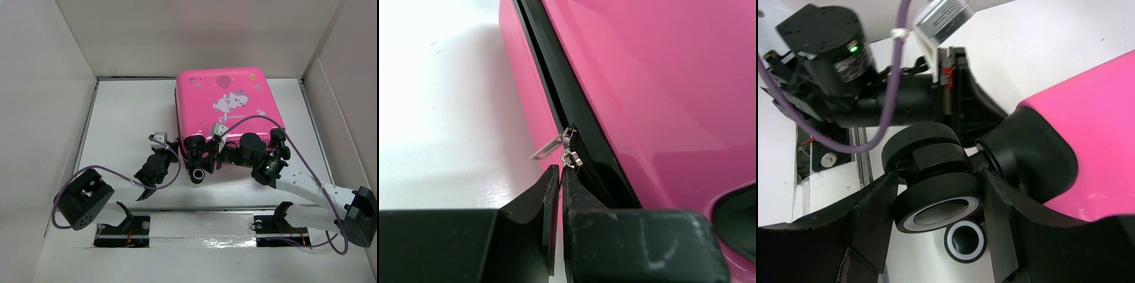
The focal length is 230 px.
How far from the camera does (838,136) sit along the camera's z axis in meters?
0.44

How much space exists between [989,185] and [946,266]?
23.8 centimetres

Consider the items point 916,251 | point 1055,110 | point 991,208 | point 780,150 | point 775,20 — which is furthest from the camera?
point 780,150

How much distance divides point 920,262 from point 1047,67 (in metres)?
0.42

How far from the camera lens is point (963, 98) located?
22.4 cm

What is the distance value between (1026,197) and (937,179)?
49 mm

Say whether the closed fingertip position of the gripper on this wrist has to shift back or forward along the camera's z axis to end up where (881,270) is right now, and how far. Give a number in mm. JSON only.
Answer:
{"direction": "back", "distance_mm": 39}

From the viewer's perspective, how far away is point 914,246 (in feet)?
1.06

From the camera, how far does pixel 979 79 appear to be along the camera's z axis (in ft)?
1.54

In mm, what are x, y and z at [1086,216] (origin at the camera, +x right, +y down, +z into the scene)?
(74, 39, 120)

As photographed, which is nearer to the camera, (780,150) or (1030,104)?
(1030,104)

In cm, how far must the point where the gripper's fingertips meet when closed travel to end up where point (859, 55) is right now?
11.4

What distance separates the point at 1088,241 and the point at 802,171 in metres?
0.48

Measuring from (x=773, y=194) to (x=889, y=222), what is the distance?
15.00 inches

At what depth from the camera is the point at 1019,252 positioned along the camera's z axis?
0.07 m

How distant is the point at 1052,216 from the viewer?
73mm

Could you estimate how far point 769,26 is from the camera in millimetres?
216

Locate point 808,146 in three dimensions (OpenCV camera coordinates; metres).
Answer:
(-0.268, 0.008, 0.448)

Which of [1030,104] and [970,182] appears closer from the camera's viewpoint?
[970,182]

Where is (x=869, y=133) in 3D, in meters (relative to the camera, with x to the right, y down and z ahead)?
(-0.148, -0.016, 0.452)

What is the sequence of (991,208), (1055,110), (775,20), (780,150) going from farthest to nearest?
(780,150) > (775,20) > (1055,110) > (991,208)

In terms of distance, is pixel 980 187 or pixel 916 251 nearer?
pixel 980 187

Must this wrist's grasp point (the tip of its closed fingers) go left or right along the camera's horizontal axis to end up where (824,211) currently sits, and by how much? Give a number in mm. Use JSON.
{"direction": "left", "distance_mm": 38}

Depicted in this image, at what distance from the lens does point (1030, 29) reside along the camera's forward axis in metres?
0.53

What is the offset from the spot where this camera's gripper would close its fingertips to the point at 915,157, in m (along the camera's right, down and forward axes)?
(-0.013, -0.011, -0.014)

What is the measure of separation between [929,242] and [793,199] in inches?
9.62

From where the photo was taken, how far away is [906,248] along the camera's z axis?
0.32 metres
